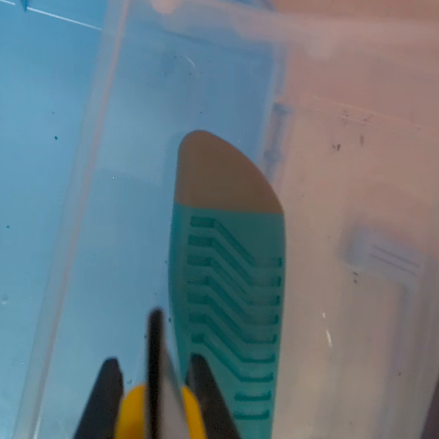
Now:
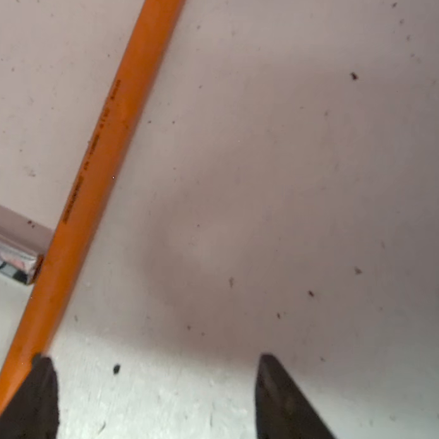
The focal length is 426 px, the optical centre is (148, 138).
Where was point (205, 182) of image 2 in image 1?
out of view
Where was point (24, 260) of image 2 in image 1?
out of view
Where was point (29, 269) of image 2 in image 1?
out of view
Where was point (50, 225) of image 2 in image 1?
out of view
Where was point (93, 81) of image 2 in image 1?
out of view
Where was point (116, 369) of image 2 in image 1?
out of view
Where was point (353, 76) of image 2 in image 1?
out of view
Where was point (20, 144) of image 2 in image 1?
out of view
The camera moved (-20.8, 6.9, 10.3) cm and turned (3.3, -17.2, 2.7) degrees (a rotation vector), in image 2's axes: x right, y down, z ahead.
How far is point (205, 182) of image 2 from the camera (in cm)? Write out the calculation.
Same point in image 1: out of view, so can't triangulate
Depth ≈ 13.1 cm
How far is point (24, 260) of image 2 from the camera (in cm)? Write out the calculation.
Same point in image 1: out of view, so can't triangulate
Depth ≈ 13.1 cm
